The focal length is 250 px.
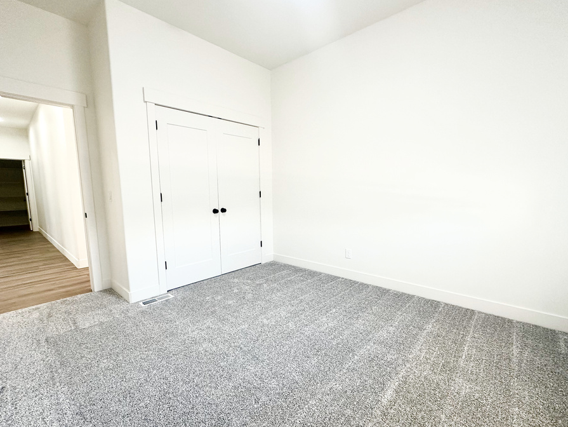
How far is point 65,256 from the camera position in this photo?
464 cm

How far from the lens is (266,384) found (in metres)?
1.52

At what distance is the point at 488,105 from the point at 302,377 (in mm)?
2720

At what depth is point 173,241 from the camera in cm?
299

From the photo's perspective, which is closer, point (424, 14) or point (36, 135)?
point (424, 14)

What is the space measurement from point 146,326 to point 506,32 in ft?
13.1

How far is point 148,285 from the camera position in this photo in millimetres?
2772

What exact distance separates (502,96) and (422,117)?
2.02 feet

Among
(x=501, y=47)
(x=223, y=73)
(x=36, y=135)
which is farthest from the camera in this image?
(x=36, y=135)

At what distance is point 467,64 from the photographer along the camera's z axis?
2380mm

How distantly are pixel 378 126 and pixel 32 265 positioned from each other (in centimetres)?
562

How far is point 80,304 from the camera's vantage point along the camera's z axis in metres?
2.65

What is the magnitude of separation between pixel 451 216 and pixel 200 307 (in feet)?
8.85

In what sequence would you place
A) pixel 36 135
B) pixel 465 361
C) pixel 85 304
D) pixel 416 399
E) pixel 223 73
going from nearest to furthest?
pixel 416 399, pixel 465 361, pixel 85 304, pixel 223 73, pixel 36 135

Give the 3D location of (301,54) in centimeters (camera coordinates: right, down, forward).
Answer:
(23, -215, 352)

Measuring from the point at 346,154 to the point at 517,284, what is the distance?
212 centimetres

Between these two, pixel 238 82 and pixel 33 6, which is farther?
pixel 238 82

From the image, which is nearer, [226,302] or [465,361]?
[465,361]

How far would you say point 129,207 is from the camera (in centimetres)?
261

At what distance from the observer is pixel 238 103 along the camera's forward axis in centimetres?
357

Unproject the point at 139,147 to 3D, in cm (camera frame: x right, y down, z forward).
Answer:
(-152, -69, 266)

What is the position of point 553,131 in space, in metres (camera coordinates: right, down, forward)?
(2.14, -0.65, 2.06)

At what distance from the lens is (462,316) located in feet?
7.75
